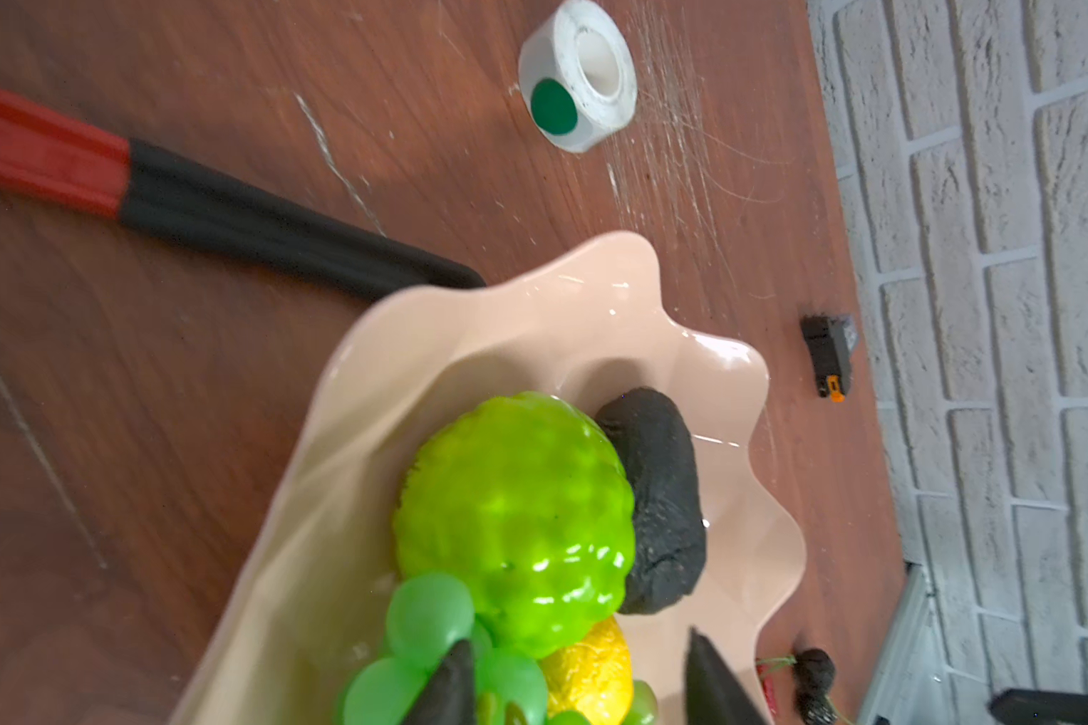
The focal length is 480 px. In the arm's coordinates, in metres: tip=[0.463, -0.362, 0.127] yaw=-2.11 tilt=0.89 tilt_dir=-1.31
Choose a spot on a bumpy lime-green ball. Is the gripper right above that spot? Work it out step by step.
Bumpy lime-green ball: pixel (516, 500)
Going straight down, the gripper lands at: (489, 616)
Gap right in the image ≈ 0.007 m
Gap up in the image ≈ 0.027 m
Image right, in the arm's axes = (cos(yaw), sin(yaw)) = (cos(-2.11), sin(-2.11)) = (-0.513, -0.858)
Image up, in the arm's axes = (-sin(yaw), cos(yaw)) = (0.858, -0.513)
Move = gap right × image right + gap up × image up = 0.007 × (-0.513, -0.858) + 0.027 × (0.858, -0.513) = (0.020, -0.020) m
Target = tip + move = (0.463, -0.362) + (0.020, -0.020) = (0.483, -0.382) m
Distance to move = √(0.020² + (-0.020)²) = 0.028 m
Lined up (within 0.02 m)? 0.028 ≥ 0.02, so no
